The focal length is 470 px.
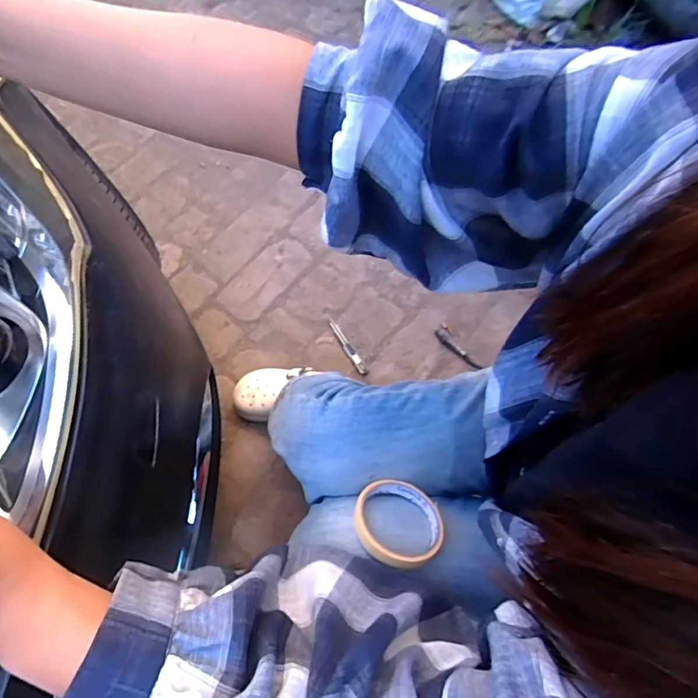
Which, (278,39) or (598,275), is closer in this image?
(598,275)

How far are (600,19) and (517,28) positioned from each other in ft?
0.697

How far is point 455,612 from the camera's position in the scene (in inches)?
15.76

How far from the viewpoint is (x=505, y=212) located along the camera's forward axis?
0.966 feet

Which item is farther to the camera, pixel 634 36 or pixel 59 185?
pixel 634 36

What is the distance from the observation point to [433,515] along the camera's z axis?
1.556 feet

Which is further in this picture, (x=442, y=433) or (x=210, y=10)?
(x=210, y=10)

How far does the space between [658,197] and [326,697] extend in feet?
1.039

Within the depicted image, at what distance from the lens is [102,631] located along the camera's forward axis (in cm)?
25.0

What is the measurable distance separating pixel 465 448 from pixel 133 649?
0.363 meters

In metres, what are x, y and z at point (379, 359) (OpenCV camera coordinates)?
(0.065, 0.023, 0.990)

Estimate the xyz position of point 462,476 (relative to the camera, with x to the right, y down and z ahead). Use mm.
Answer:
(129, 146, 530)

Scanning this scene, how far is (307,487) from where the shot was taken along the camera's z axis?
0.492m

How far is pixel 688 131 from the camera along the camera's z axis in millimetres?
208

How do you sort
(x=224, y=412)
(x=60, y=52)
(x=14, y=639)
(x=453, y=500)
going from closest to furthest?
(x=14, y=639) < (x=60, y=52) < (x=453, y=500) < (x=224, y=412)

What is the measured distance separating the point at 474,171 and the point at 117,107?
237mm

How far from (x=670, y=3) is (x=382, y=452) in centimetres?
140.9

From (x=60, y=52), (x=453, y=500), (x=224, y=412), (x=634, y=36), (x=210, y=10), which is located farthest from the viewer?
(x=210, y=10)

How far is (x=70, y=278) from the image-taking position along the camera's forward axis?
39.0 cm

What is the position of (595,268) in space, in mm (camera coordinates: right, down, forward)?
(131, -43, 248)

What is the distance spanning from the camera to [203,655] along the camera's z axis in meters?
0.263

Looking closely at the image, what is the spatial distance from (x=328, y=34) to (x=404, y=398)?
4.314 feet

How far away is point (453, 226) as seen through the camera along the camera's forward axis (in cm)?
32.3
